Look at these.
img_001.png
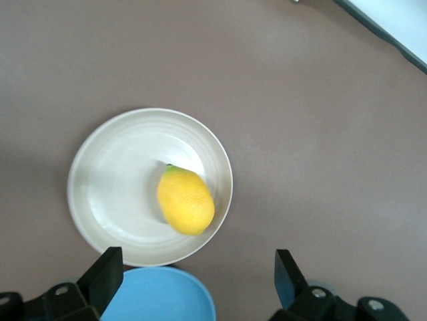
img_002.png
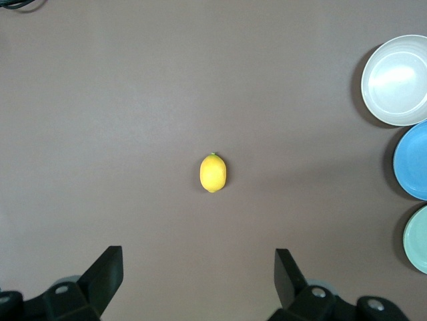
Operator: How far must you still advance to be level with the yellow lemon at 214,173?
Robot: Roughly 0.420 m.
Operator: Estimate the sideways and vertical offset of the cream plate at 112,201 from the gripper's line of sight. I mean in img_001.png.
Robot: Left 0.115 m; up 0.003 m.
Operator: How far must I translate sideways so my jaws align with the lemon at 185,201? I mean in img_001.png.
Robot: Left 0.024 m.
